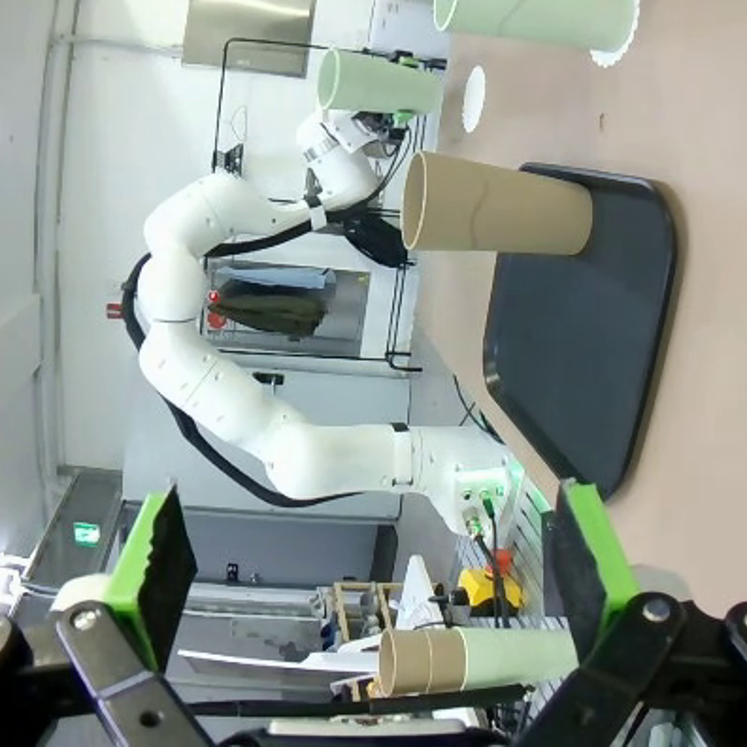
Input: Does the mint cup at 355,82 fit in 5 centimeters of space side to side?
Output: No.
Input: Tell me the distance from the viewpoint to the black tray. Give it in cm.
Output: Roughly 60.1 centimeters.
